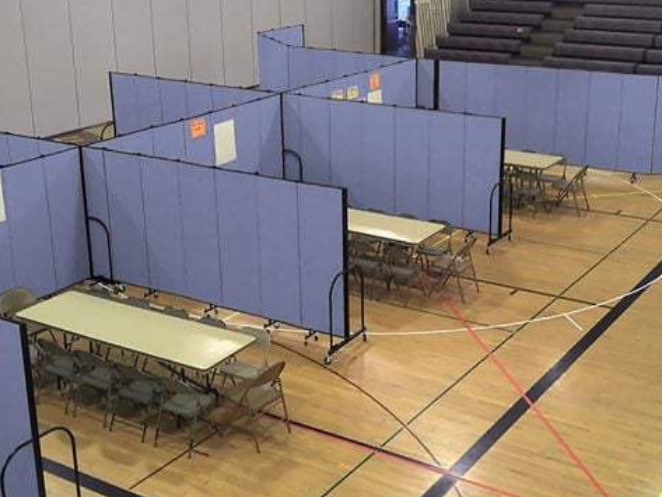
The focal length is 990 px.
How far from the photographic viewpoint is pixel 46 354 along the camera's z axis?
10.7 m

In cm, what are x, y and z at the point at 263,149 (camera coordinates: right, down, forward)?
(-106, -157, 1558)

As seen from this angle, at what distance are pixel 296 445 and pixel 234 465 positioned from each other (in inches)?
25.9

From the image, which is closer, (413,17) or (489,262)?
(489,262)

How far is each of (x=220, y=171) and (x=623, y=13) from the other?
17186 mm

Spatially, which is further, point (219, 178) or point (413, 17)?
point (413, 17)

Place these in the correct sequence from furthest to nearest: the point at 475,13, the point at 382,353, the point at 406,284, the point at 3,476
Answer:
the point at 475,13 → the point at 406,284 → the point at 382,353 → the point at 3,476

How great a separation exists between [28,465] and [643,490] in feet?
17.6

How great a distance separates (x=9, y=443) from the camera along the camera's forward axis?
824 cm

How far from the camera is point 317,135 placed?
15704 mm

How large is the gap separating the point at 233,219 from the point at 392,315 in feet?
8.13

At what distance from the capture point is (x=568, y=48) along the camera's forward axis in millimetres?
25064

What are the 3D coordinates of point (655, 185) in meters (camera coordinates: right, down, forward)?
(5.98, -1.16, 18.06)

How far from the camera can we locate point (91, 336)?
1003 cm

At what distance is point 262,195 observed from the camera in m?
11.7

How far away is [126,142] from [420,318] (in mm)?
4568

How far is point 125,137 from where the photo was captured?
13179mm

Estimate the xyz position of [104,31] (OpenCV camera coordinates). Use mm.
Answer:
(-4996, -4780, 21706)

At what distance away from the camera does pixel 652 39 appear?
2428cm

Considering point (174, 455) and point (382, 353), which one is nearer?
point (174, 455)

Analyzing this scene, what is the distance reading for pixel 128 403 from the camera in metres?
10.6

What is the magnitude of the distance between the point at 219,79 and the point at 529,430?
16.9m

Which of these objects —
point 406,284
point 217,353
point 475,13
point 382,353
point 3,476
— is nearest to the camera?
point 3,476
